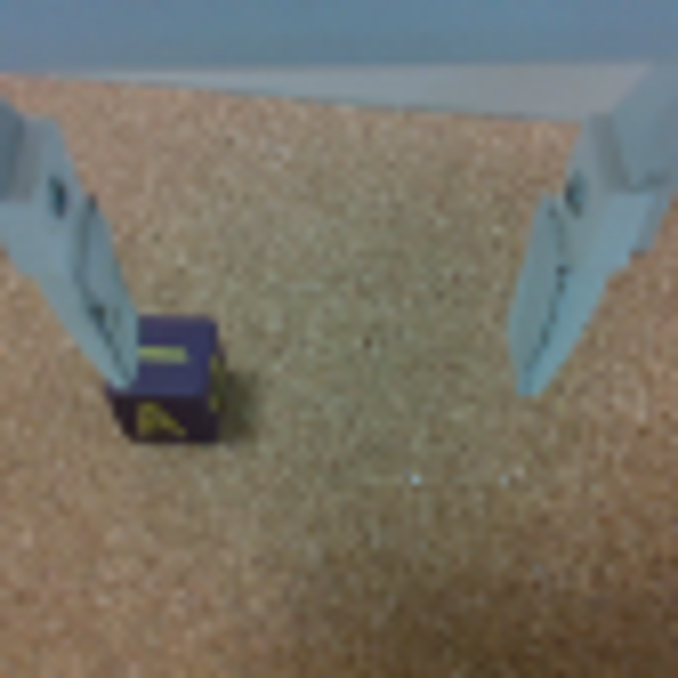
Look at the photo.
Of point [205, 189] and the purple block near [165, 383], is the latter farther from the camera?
Nope.
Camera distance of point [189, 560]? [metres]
0.292 m.
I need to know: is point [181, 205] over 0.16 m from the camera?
Yep.
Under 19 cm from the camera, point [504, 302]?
Nope.
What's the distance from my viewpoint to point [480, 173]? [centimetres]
40.1 cm.
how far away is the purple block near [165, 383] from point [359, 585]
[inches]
3.7 in.
